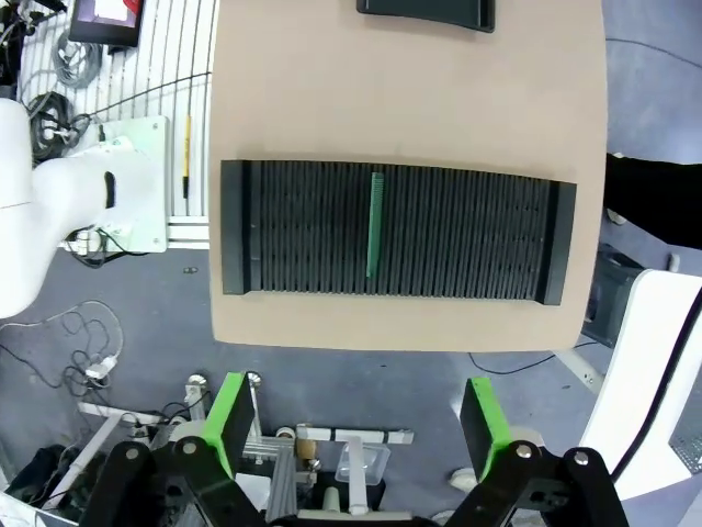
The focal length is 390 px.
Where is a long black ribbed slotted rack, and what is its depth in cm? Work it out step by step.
Position in the image: (472, 235)
Edge pixels: (394, 294), (398, 165)
Span in the image = √((398 − 394)² + (294 − 165)²) = 129 px
Physical span ≈ 17.6 cm
Depth = focal length × physical span / span in the image = 390 × 17.6 / 129 = 53.2 cm
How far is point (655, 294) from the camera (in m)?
0.57
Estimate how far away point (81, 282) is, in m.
1.51
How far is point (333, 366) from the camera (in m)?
1.60
